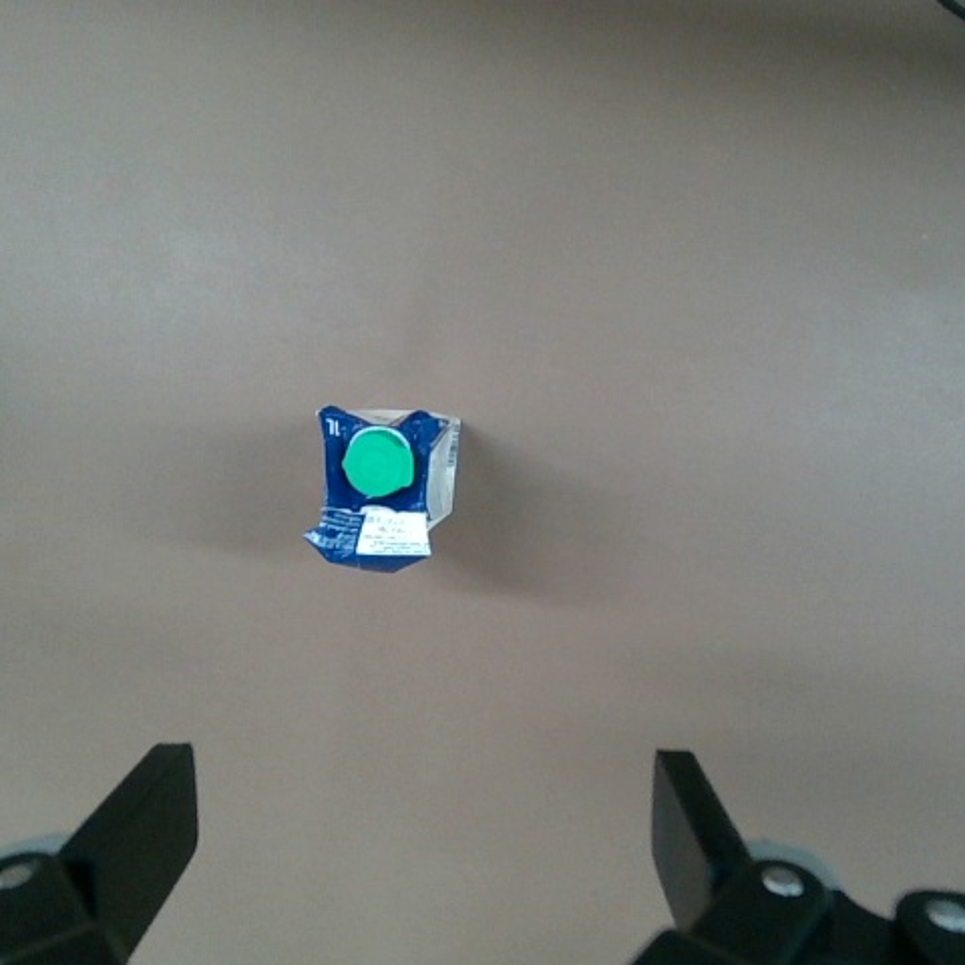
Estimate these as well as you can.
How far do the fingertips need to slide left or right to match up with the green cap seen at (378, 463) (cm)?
Left: 3.8 centimetres.
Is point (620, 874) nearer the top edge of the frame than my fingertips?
No.
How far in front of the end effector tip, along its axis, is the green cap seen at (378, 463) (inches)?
8.7 inches.
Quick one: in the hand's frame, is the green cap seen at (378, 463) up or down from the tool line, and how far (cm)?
Up: 4.5 centimetres.
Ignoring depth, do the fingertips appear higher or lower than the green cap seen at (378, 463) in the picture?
Lower.
